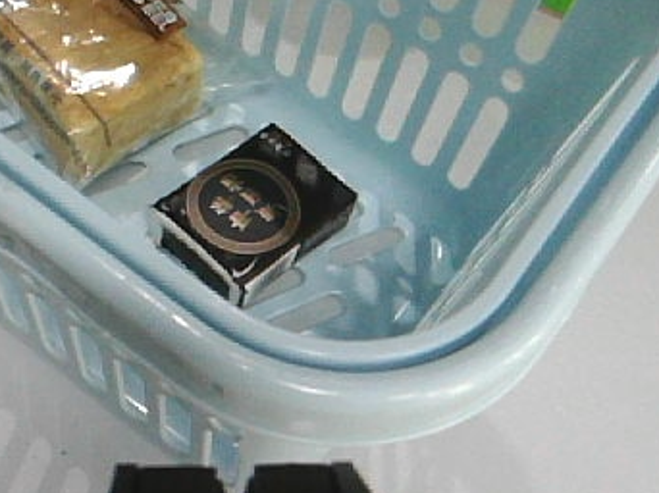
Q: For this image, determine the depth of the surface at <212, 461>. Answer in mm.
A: around 328 mm
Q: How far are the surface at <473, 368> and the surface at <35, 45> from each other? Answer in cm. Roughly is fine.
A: around 27 cm
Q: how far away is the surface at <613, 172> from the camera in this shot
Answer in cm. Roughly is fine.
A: around 24 cm
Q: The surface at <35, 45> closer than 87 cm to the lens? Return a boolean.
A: true
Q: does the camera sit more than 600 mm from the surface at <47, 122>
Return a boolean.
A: false
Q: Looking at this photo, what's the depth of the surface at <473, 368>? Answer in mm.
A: around 199 mm
